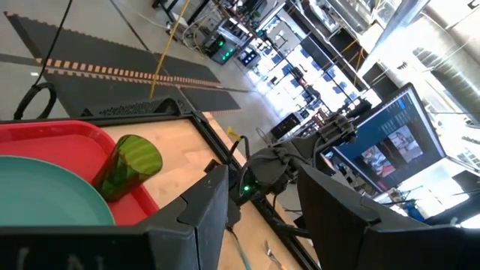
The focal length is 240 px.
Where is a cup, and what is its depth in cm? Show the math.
Location: (132, 165)
Edges: (114, 150), (138, 185)
Size in pixels = √((138 − 114)² + (185 − 150)²) = 42 px
Real size ≈ 7.3 cm
Depth = focal length × real size / size in pixels = 240 × 7.3 / 42 = 41.7 cm
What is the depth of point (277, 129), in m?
4.166
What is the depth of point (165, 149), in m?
0.666
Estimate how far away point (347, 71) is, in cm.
472.4
